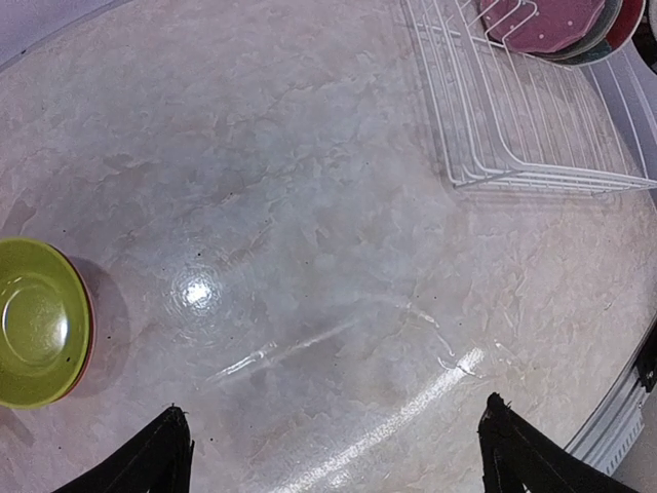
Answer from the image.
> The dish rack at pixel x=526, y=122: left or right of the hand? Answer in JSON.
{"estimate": "right"}
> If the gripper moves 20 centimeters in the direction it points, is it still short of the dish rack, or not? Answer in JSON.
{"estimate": true}
